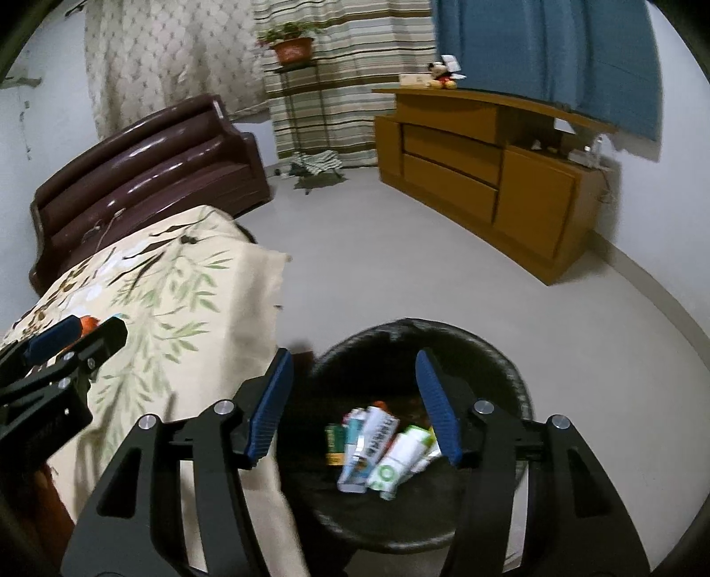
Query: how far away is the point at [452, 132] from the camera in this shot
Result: 101.6 cm from the camera.
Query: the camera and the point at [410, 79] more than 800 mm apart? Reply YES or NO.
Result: YES
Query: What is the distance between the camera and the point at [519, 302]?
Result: About 90.8 cm.
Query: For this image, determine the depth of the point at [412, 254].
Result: It's about 119.7 cm away.
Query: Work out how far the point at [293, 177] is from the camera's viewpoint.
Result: Somewhere near 219.3 cm.
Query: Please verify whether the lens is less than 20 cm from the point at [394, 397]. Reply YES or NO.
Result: NO
